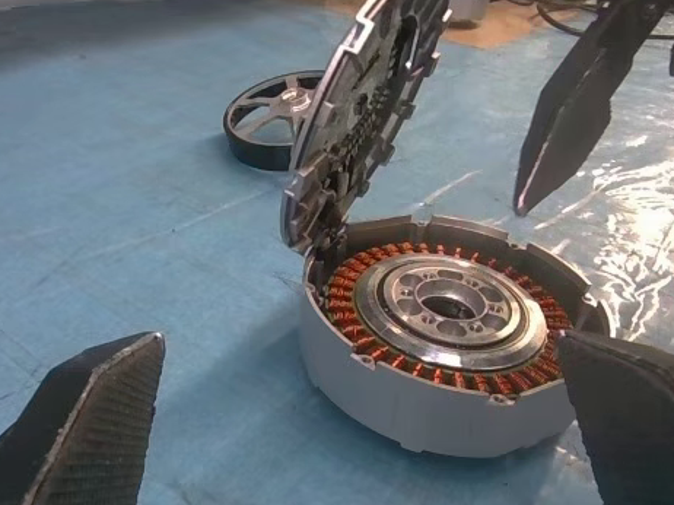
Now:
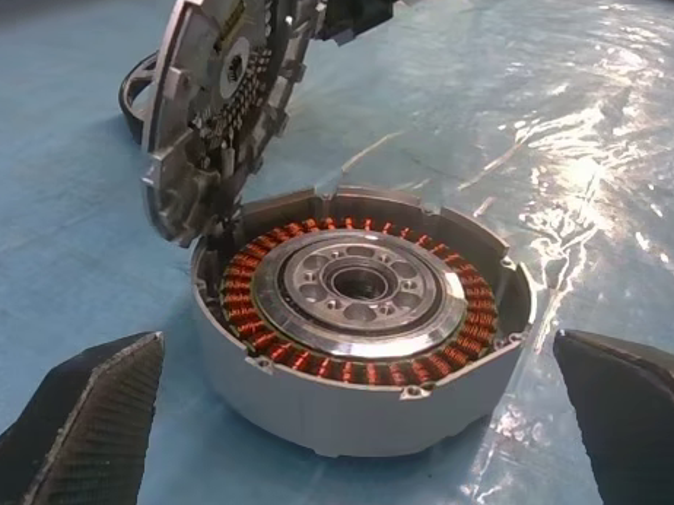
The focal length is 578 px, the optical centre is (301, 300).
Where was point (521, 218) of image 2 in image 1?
[596, 261]
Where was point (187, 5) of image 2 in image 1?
[345, 53]
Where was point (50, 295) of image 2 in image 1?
[164, 290]
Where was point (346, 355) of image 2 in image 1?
[437, 363]
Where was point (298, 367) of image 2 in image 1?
[396, 366]
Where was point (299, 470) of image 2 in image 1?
[387, 465]
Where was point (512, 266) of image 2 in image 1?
[593, 303]
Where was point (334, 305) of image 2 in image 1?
[428, 319]
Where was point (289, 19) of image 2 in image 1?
[408, 64]
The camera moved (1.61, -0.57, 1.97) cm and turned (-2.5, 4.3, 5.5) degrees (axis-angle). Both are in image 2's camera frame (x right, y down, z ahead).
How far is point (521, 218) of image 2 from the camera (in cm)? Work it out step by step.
Match in image 1: (596, 261)
Lens distortion: small
Without the rotation = (596, 261) rotated by (2.5, -4.3, -5.5) degrees = (539, 212)
Disparity in x = 539 - 521 = 18 px
Pixels from centre = 539 - 301 = 238 px
Depth = (focal length · move right - pixels from centre · move ahead) / disparity = (578 · 1.61 - 238 · 1.97) / 18 = (930.58 - 468.86) / 18 = 461.72 / 18 = 25.7 cm
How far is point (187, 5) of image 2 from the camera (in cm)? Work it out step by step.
Match in image 1: (345, 53)
Lens distortion: small
Without the rotation = (345, 53) rotated by (2.5, -4.3, -5.5) degrees = (277, 22)
Disparity in x = 277 - 187 = 90 px
Pixels from centre = 277 - 301 = -24 px
Depth = (focal length · move right - pixels from centre · move ahead) / disparity = (578 · 1.61 - (-24) · 1.97) / 90 = (930.58 - (-47.28)) / 90 = 977.86 / 90 = 10.9 cm
